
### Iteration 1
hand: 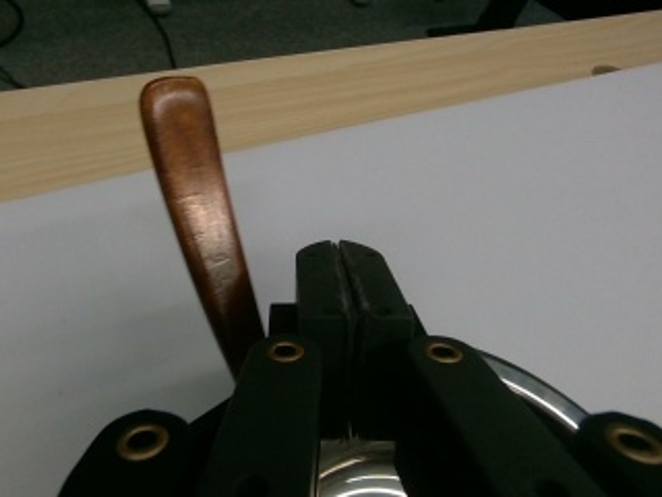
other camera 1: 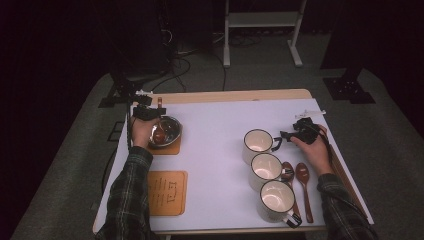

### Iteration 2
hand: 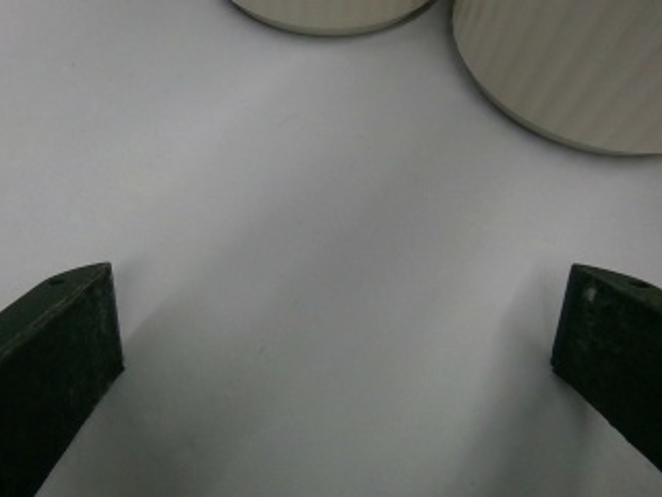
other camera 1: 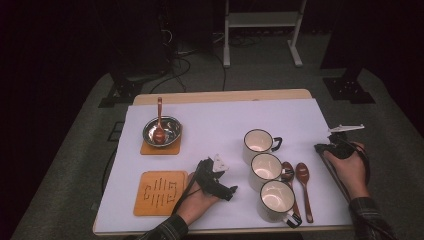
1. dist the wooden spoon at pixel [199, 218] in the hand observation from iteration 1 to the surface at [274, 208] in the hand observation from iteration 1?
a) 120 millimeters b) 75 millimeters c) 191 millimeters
a) 120 millimeters
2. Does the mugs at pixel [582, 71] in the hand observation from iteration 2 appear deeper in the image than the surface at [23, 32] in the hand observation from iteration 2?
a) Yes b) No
b) No
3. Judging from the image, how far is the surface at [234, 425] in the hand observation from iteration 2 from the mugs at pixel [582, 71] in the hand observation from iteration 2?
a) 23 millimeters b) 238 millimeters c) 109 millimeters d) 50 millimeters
c) 109 millimeters
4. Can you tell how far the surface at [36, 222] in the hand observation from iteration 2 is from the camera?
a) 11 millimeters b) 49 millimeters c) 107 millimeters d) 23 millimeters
c) 107 millimeters
